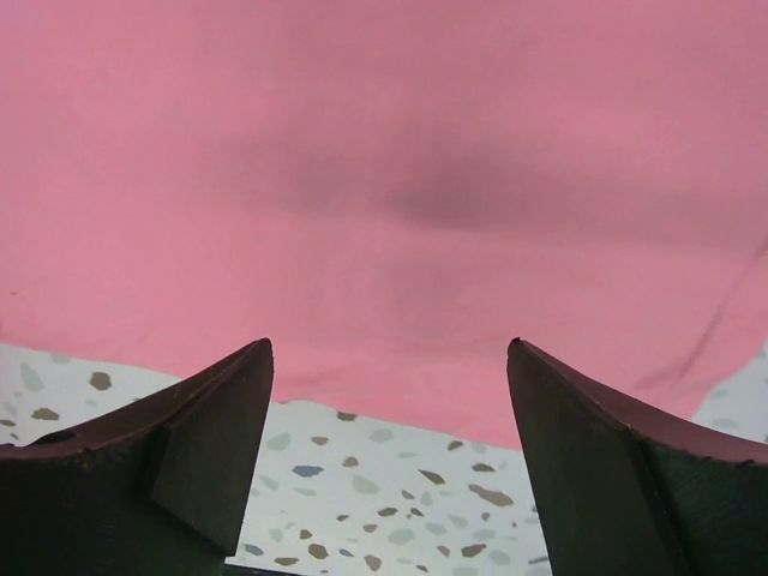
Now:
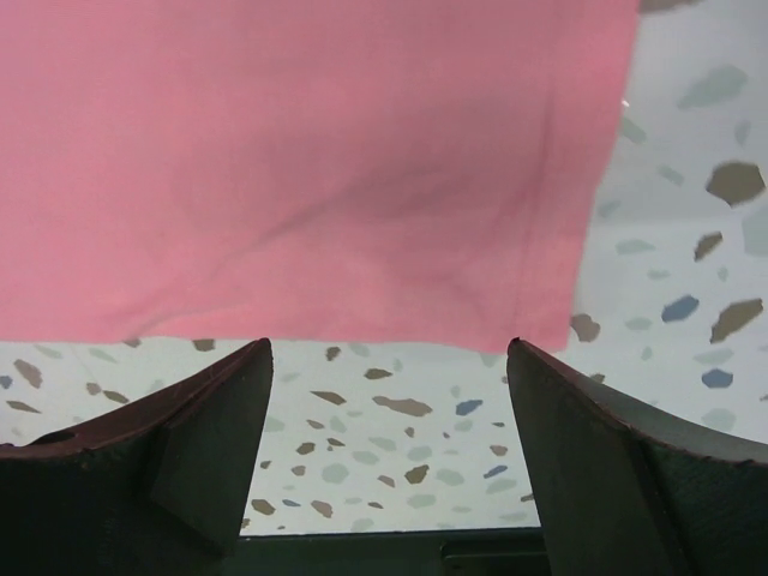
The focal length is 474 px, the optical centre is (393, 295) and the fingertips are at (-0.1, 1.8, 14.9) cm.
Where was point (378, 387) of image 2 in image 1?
[479, 478]
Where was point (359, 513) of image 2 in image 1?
[403, 571]
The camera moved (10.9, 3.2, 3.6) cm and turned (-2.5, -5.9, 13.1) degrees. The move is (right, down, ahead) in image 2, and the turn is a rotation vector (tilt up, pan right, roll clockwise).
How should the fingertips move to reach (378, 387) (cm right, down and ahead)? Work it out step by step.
Match in image 1: (479, 478)
Lens distortion: small
With the camera's turn undone = (479, 478) rotated by (2.5, 5.9, -13.1) degrees = (566, 430)
Parallax in x = 566 - 378 = 188 px
Pixels from centre = 566 - 393 = 173 px
Depth = (focal length * move right - pixels from centre * move ahead) / parallax = (474 * 10.9 - 173 * 3.6) / 188 = (5166.6 - 622.8) / 188 = 4543.8 / 188 = 24.2 cm
Right of the camera = (x - centre x) * depth / focal length = (378 - 393) * 24.2 / 474 = -0.8 cm
Down from the camera = (y - centre y) * depth / focal length = (387 - 295) * 24.2 / 474 = 4.7 cm
From the fingertips = (right, down, depth) - fingertips = (-0.8, 4.7, 24.2) - (-0.1, 1.8, 14.9) = (-0.7, 2.9, 9.3) cm
If I closed now, would that point be between the fingertips? no
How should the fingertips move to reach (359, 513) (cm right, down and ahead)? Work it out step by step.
Match in image 1: (403, 571)
Lens distortion: small
With the camera's turn undone = (403, 571) rotated by (2.5, 5.9, -13.1) degrees = (511, 533)
Parallax in x = 511 - 359 = 152 px
Pixels from centre = 511 - 393 = 118 px
Depth = (focal length * move right - pixels from centre * move ahead) / parallax = (474 * 10.9 - 118 * 3.6) / 152 = (5166.6 - 424.8) / 152 = 4741.8 / 152 = 31.2 cm
Right of the camera = (x - centre x) * depth / focal length = (359 - 393) * 31.2 / 474 = -2.2 cm
Down from the camera = (y - centre y) * depth / focal length = (513 - 295) * 31.2 / 474 = 14.3 cm
From the fingertips = (right, down, depth) - fingertips = (-2.2, 14.3, 31.2) - (-0.1, 1.8, 14.9) = (-2.1, 12.5, 16.3) cm
If I closed now, would that point be between the fingertips? no
